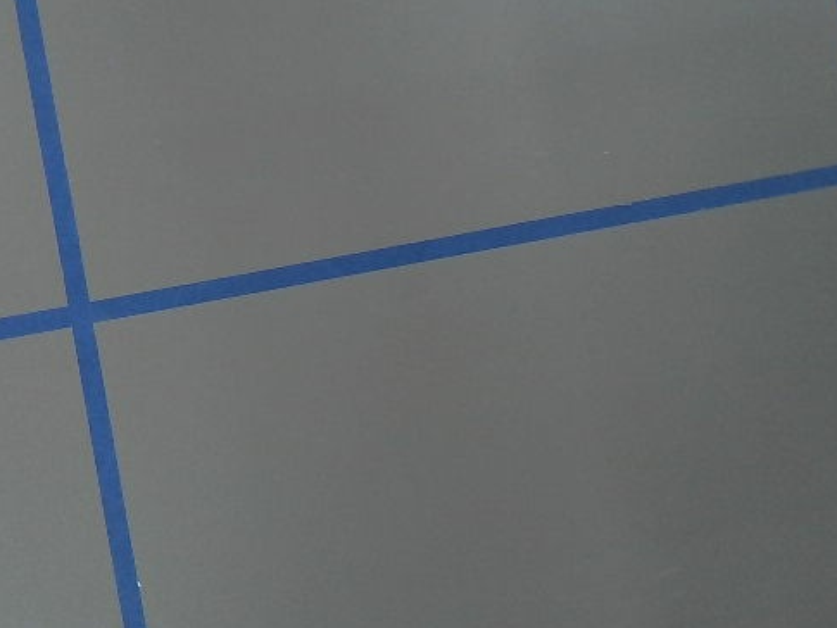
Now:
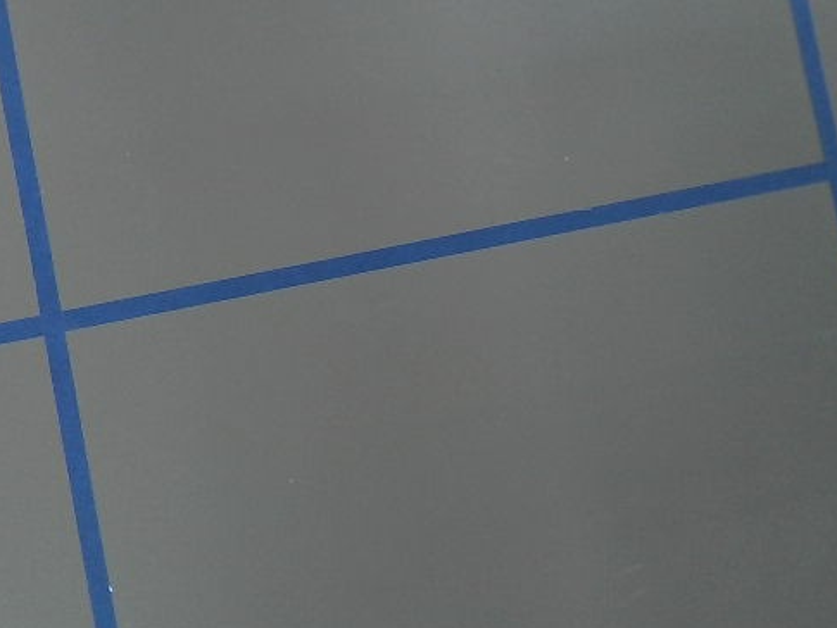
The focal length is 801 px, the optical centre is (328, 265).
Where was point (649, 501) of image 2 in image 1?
[684, 502]
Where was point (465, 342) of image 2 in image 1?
[498, 338]
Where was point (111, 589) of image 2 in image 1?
[138, 583]
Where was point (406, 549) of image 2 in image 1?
[436, 547]
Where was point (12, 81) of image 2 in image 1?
[41, 68]
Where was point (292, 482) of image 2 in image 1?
[322, 478]
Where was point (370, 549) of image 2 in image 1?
[400, 547]
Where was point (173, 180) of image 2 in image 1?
[203, 170]
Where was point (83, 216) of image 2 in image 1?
[112, 206]
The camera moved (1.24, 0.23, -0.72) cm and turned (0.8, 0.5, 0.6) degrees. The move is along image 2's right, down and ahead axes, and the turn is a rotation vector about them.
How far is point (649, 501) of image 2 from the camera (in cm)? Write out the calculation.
Match in image 1: (684, 502)
Lens distortion: small
With the camera's turn undone = (684, 502) rotated by (-0.8, -0.5, -0.6) degrees = (680, 510)
Shift in x = 680 - 649 = 31 px
Pixels from centre = 680 - 328 = 352 px
Depth = (focal length * move right - pixels from centre * move ahead) / shift = (801 * 1.24 - 352 * (-0.72)) / 31 = (993.24 - (-253.44)) / 31 = 1246.68 / 31 = 40.2 cm
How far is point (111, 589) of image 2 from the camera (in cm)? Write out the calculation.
Match in image 1: (138, 583)
Lens distortion: small
With the camera's turn undone = (138, 583) rotated by (-0.8, -0.5, -0.6) degrees = (133, 599)
Shift in x = 133 - 111 = 22 px
Pixels from centre = 133 - 328 = -195 px
Depth = (focal length * move right - pixels from centre * move ahead) / shift = (801 * 1.24 - (-195) * (-0.72)) / 22 = (993.24 - 140.4) / 22 = 852.84 / 22 = 38.8 cm
